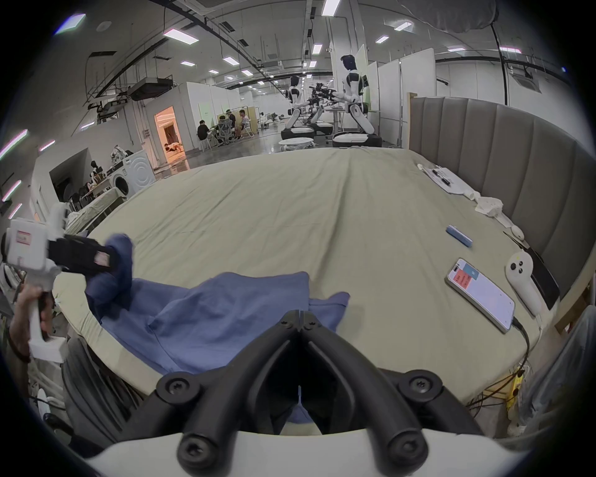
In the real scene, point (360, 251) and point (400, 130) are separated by 347 cm, point to point.
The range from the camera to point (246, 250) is 31 cm.
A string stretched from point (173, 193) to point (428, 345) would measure 96 cm.
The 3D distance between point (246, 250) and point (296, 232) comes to 10 cm.
